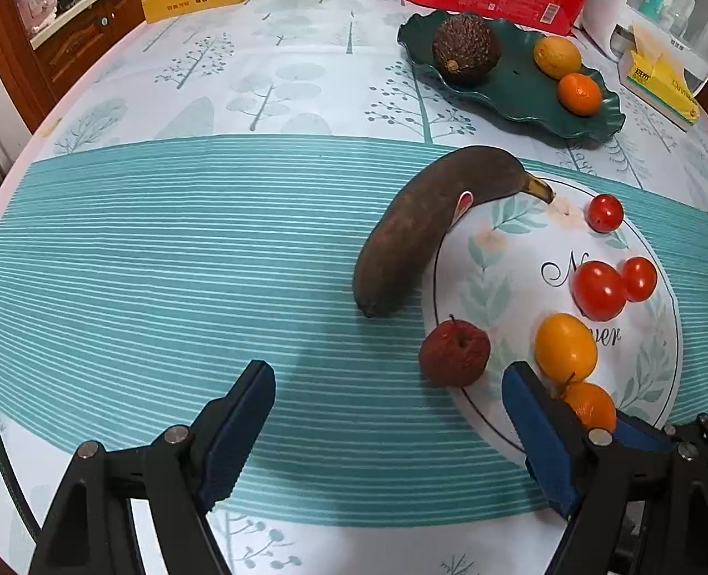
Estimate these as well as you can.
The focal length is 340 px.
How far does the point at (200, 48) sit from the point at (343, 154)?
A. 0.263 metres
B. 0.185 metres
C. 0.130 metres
A.
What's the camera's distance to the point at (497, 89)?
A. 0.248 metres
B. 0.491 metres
A.
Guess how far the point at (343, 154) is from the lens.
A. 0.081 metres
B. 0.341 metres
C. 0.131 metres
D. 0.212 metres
D.
